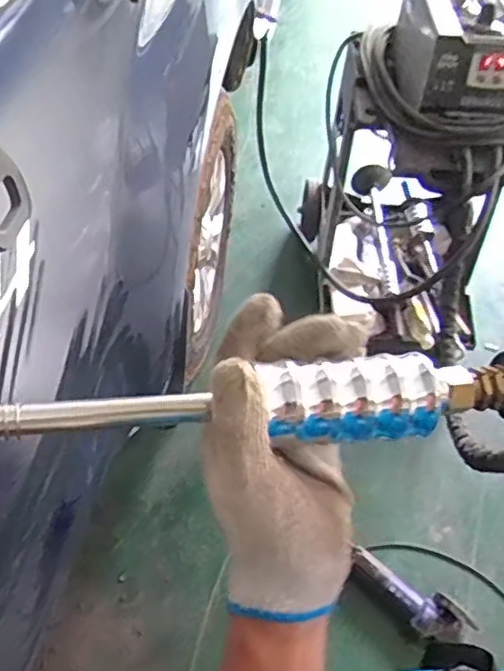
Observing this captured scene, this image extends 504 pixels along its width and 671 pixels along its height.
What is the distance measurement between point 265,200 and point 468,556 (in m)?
1.17

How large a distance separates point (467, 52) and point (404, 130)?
0.18 meters

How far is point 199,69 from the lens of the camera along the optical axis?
1001 millimetres

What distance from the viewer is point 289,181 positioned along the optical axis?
88.22 inches

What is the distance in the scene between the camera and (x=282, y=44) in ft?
8.28

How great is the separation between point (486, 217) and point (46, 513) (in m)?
1.03

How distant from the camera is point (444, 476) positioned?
1557mm

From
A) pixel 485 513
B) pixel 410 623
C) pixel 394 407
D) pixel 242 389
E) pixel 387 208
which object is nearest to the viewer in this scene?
pixel 242 389

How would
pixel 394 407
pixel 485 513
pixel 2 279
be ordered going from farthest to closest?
pixel 485 513
pixel 2 279
pixel 394 407

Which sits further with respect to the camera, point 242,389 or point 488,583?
point 488,583

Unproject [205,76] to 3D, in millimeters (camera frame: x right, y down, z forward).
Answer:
(-74, -412, 1019)

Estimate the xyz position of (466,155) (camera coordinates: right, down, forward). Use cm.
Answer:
(42.0, -35.4, 127.8)

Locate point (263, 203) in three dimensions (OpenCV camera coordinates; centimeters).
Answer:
(3.6, -42.2, 206.0)

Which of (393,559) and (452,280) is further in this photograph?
(393,559)

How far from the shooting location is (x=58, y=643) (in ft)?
4.28

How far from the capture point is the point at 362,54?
1.43 metres

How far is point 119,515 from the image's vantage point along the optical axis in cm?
150.1

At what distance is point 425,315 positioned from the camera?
1.69m

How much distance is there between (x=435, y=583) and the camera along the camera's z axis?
1.47m

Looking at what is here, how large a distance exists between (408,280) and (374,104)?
55.2 centimetres

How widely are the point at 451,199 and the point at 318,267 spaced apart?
1.763 ft

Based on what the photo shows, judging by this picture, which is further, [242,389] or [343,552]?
[343,552]

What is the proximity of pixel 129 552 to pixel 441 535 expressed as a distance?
710 millimetres
